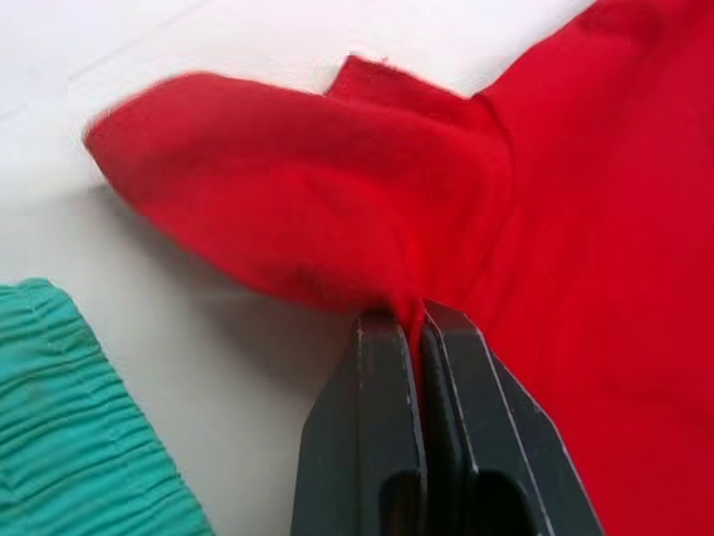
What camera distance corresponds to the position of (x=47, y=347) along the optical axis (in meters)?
0.082

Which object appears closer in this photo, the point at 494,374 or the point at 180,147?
the point at 494,374

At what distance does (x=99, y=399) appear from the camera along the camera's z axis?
0.268 feet

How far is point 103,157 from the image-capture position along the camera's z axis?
99 mm

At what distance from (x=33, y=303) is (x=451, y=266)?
0.078 metres

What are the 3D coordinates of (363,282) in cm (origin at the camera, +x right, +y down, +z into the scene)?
(0.1, 0.2, 8.3)

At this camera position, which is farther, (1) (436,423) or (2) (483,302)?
(2) (483,302)

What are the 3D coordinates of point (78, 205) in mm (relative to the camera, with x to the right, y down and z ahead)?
(-62, -14, 108)

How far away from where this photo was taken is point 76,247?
0.104 meters

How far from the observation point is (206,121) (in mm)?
98

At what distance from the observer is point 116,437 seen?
0.080 meters

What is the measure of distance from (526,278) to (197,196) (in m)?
0.071

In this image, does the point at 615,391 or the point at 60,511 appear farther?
the point at 615,391

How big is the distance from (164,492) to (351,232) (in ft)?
0.178

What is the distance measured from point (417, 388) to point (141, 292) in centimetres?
6.2

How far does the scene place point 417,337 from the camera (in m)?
0.074

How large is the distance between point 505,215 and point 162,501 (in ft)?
0.292

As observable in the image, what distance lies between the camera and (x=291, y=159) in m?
0.102

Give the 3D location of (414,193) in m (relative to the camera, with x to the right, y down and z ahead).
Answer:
(0.012, -0.016, 0.106)

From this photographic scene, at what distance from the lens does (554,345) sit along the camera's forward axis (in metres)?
0.105
